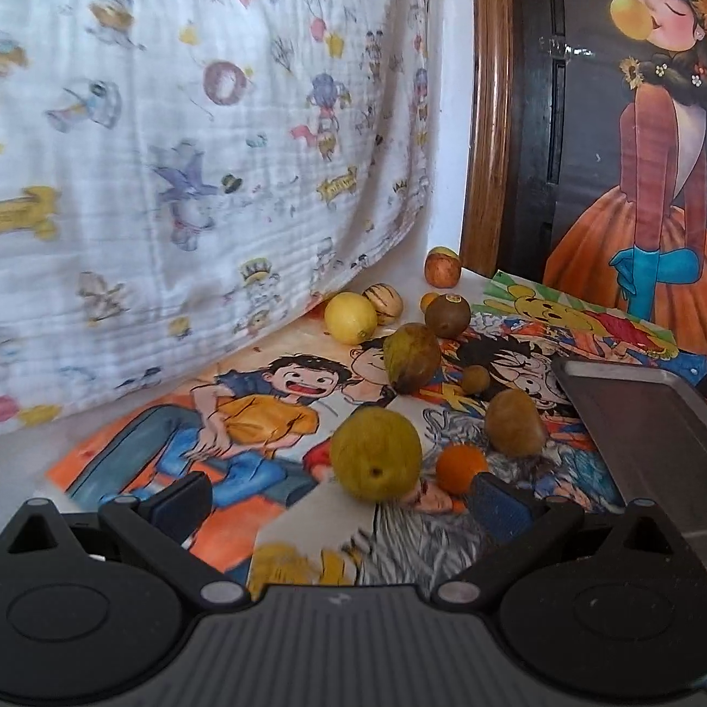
> If I drew a straight line from the cartoon-printed mat seen at (250, 413) to the orange dress seen at (658, 180), how long would it be?
[1] 98.8 centimetres [2] 176.2 centimetres
[1] 98.8 centimetres
> Would you mind estimating how wide the greenish-brown fruit seen at (412, 357) is?
[1] 11.4 centimetres [2] 5.2 centimetres [3] 2.4 centimetres
[2] 5.2 centimetres
> Set the gripper width for the yellow-green pear seen at (373, 454): how wide is it?
[1] 25.7 centimetres [2] 15.1 centimetres [3] 8.8 centimetres [4] 5.2 centimetres
[4] 5.2 centimetres
> If you measured from the camera, would the white printed cloth seen at (147, 190) or the grey metal tray seen at (664, 429) be closer?
[1] the grey metal tray [2] the white printed cloth
[2] the white printed cloth
